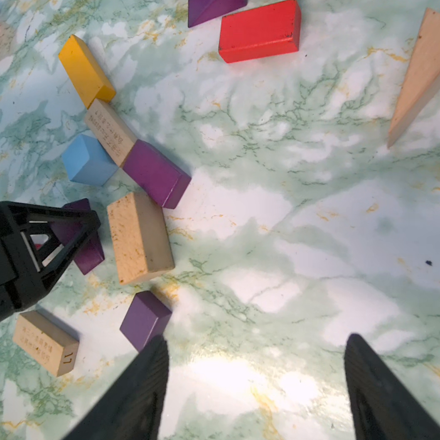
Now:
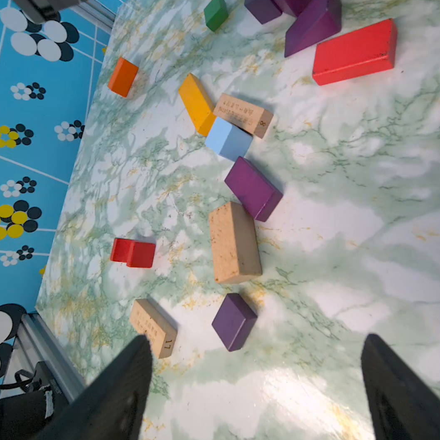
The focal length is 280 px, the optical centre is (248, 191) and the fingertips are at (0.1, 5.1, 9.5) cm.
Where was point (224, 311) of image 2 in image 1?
[134, 311]
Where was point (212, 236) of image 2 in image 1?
[113, 232]
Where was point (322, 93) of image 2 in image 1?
[230, 72]
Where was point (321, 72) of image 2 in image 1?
[228, 48]
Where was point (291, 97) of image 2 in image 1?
[198, 73]
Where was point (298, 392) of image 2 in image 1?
[216, 380]
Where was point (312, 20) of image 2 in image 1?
out of view
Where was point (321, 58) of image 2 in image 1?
[228, 33]
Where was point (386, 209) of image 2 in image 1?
[294, 193]
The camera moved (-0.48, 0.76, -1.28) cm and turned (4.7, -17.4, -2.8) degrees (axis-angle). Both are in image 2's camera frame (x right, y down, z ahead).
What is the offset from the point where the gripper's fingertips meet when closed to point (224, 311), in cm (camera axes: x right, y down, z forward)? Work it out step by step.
Match in image 1: (134, 311)
Lens distortion: small, but non-square pixels can throw off triangulation
Depth ≈ 23.0 cm
Right of the camera ≈ -2.0 cm
Down from the camera ≈ 9.2 cm
Offset = (right, down, depth) − fingertips = (-2.0, 9.2, 23.0) − (0.1, 5.1, 9.5) = (-2.1, 4.1, 13.5) cm
Between the fingers? no
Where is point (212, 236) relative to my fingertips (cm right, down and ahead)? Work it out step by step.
Match in image 1: (113, 232)
Lens distortion: small, but non-square pixels can throw off triangulation
Depth ≈ 23.9 cm
Right of the camera ≈ -3.1 cm
Down from the camera ≈ 3.6 cm
Offset = (right, down, depth) − fingertips = (-3.1, 3.6, 23.9) − (0.1, 5.1, 9.5) = (-3.2, -1.5, 14.4) cm
Between the fingers? no
